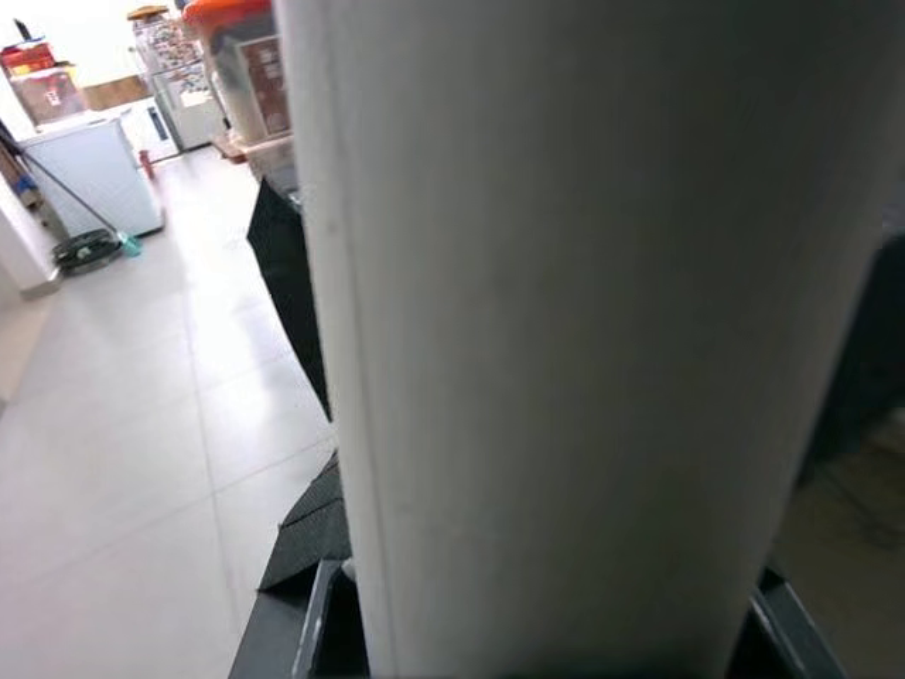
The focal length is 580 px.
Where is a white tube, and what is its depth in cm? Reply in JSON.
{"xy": [591, 218], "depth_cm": 4.4}
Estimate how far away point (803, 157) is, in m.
0.044
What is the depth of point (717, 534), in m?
0.061
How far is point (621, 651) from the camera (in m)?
0.067
